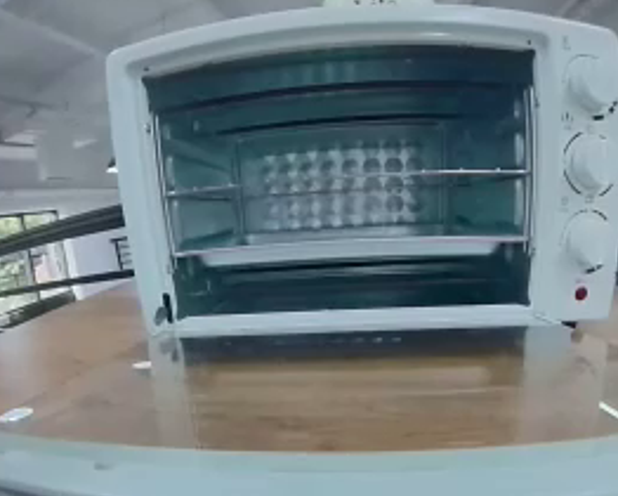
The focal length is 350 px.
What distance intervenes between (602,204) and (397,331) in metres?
0.204

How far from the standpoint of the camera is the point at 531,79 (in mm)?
267

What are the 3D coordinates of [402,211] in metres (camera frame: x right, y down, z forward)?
(0.133, -0.055, 0.515)

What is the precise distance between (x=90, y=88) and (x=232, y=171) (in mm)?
5589

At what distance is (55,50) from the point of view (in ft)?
12.471

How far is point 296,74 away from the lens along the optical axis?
31.4cm

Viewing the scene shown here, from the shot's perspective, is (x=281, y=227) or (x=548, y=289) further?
(x=281, y=227)

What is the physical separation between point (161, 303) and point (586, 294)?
381 millimetres

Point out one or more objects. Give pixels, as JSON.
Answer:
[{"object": "toaster oven door", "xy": [333, 393]}]

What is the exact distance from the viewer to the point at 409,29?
25.8 cm

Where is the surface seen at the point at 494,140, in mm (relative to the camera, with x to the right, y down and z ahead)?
(186, -116, 348)

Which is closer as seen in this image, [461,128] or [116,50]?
[116,50]

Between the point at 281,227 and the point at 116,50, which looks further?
the point at 281,227

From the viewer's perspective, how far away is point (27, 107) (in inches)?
181.19

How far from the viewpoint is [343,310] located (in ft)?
0.985

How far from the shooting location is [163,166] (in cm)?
31.3

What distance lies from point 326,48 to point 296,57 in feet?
0.088

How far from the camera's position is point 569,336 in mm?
279
